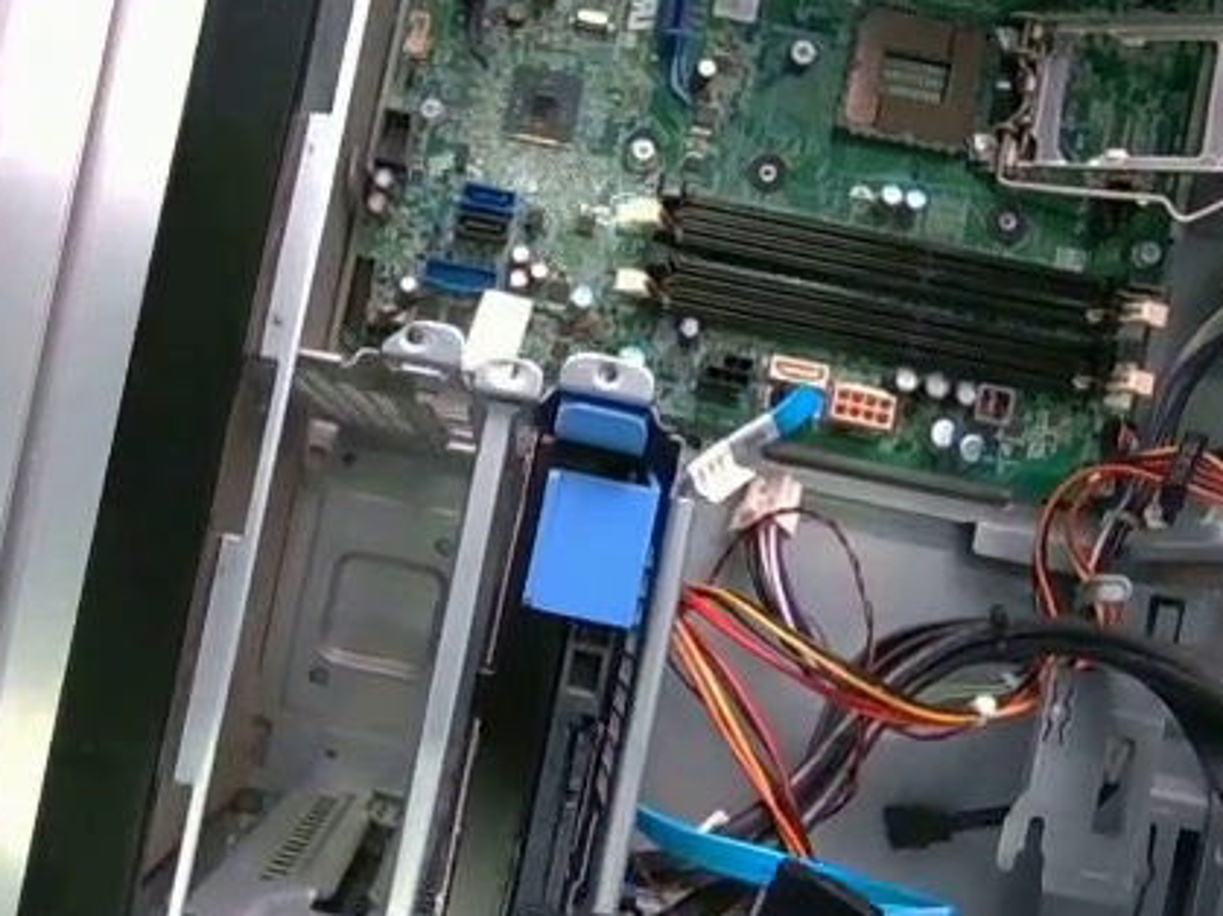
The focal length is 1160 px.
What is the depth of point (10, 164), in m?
0.379
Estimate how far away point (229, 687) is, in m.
0.205
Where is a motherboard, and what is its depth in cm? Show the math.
Location: (734, 106)
Opposite edges: (404, 19), (1213, 171)
Apparent size = √((1213 − 404)² + (171 − 19)²) = 823 px
Physical size ≈ 24.3 cm
Depth = focal length × physical size ÷ apparent size = 1160 × 24.3 ÷ 823 = 34.3 cm
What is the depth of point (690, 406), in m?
0.355
